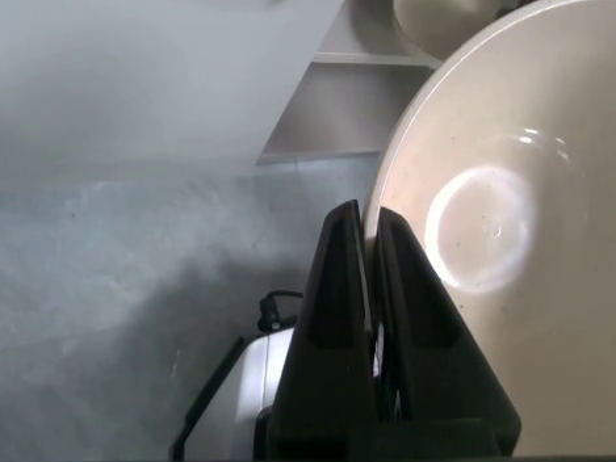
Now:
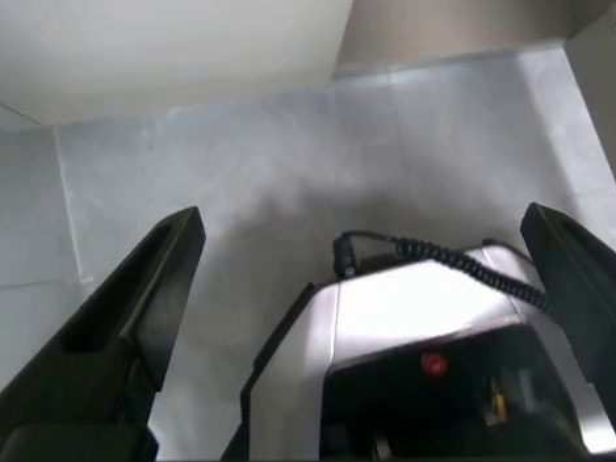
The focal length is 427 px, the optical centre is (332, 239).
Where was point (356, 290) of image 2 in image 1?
[284, 342]
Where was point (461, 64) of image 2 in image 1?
[356, 159]
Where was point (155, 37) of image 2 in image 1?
[117, 124]
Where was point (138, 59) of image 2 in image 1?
[94, 140]
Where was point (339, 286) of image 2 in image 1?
[268, 338]
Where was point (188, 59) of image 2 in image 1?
[138, 143]
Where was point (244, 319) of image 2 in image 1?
[163, 385]
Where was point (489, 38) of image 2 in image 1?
[378, 141]
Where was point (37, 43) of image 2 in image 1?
[8, 122]
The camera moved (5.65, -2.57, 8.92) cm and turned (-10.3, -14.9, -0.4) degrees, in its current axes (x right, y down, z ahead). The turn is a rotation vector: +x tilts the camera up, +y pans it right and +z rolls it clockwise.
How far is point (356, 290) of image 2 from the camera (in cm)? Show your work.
Same point in image 1: (284, 342)
Lens distortion: small
With the camera's turn undone = (284, 342) rotated by (10.3, 14.9, 0.4) degrees = (395, 263)
Shift in x = 395 - 356 = 39 px
Pixels from centre = 395 - 332 = 63 px
Depth = (focal length * move right - pixels from centre * move ahead) / shift = (427 * 5.65 - 63 * 8.92) / 39 = (2412.55 - 561.96) / 39 = 1850.59 / 39 = 47.5 cm
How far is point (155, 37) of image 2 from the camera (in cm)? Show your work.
Same point in image 1: (117, 124)
Lens distortion: small
With the camera's turn undone = (117, 124) rotated by (10.3, 14.9, 0.4) degrees = (235, 50)
Shift in x = 235 - 155 = 80 px
Pixels from centre = 235 - 332 = -97 px
Depth = (focal length * move right - pixels from centre * move ahead) / shift = (427 * 5.65 - (-97) * 8.92) / 80 = (2412.55 - (-865.24)) / 80 = 3277.79 / 80 = 41.0 cm
